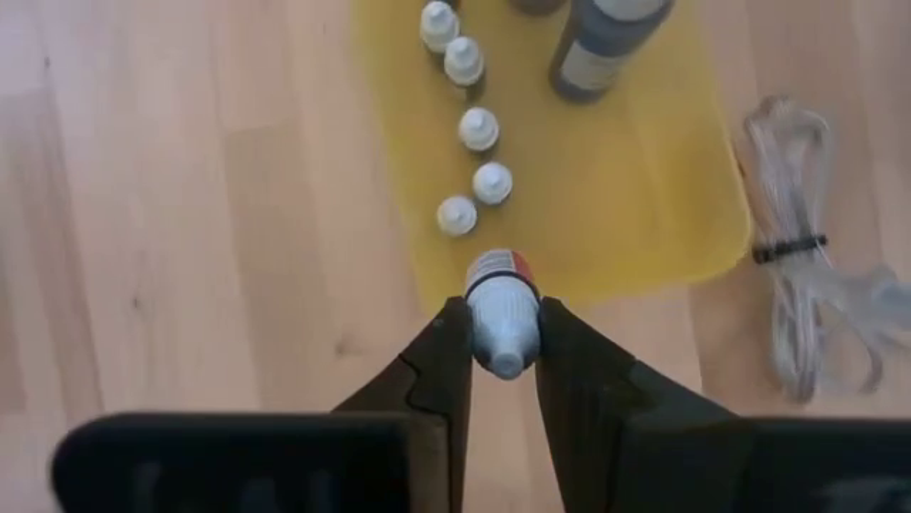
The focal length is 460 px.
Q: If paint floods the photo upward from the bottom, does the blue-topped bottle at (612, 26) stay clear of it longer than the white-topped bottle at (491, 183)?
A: yes
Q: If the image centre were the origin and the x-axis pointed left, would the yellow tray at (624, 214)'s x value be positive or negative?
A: negative
